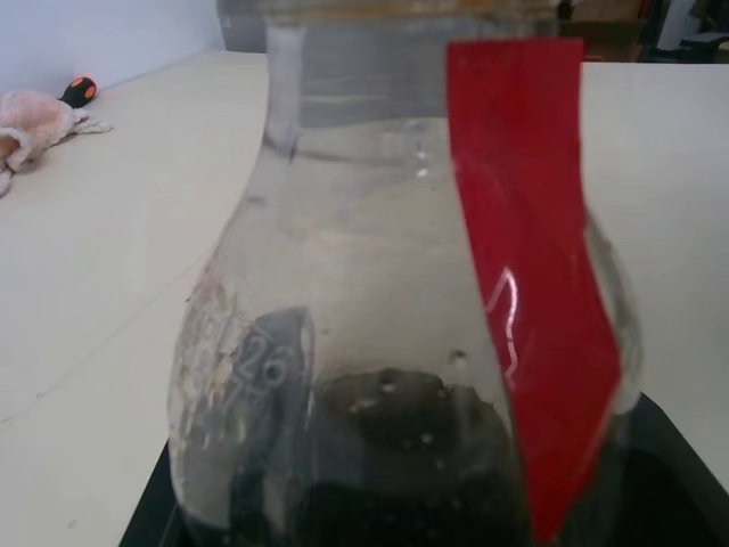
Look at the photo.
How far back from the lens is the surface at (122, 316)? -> Its depth is about 249 mm.
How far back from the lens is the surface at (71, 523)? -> Its depth is about 161 mm.
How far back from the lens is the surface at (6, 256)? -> Its depth is about 311 mm.
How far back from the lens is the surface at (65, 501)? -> Its depth is about 167 mm.
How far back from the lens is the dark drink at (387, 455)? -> Its depth is about 65 mm.
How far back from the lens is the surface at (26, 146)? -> Its depth is about 422 mm.
